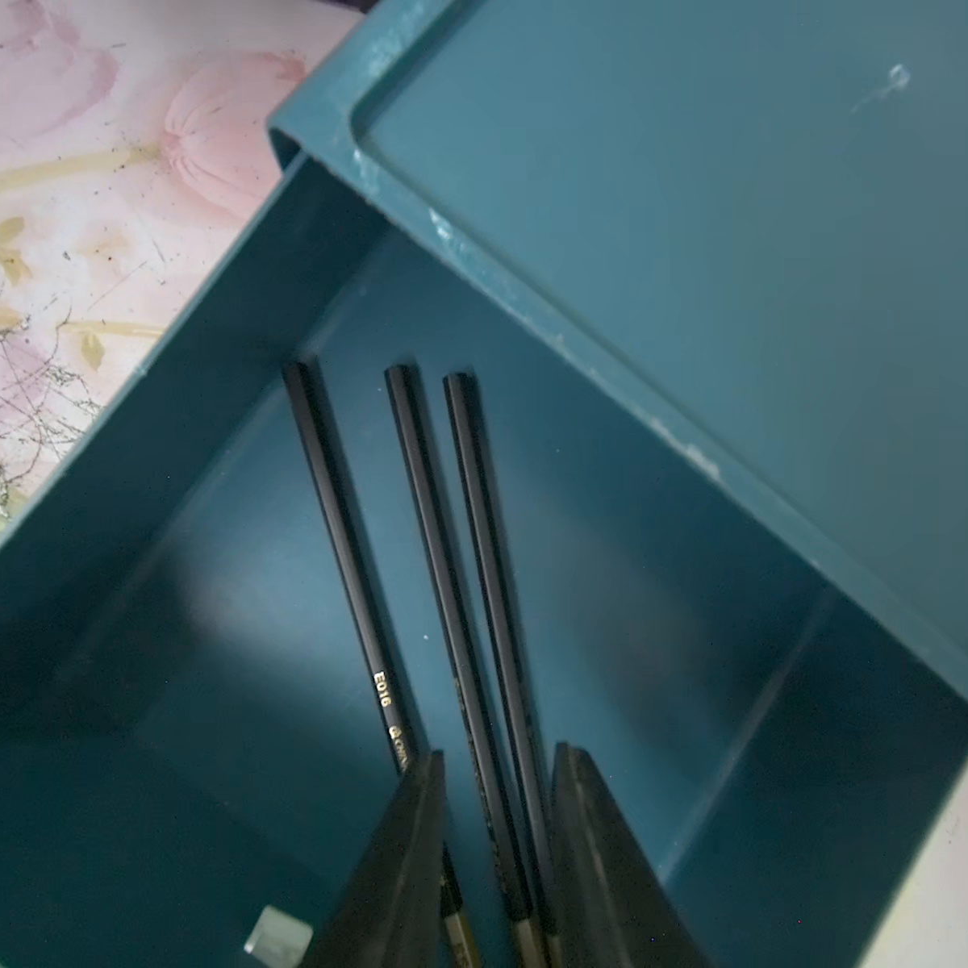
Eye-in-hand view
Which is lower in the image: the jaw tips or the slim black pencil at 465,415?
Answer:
the jaw tips
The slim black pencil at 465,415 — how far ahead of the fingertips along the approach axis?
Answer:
0.091 m
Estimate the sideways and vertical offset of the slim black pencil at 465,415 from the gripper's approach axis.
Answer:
0.010 m left, 0.030 m up
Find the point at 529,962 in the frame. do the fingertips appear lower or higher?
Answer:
higher
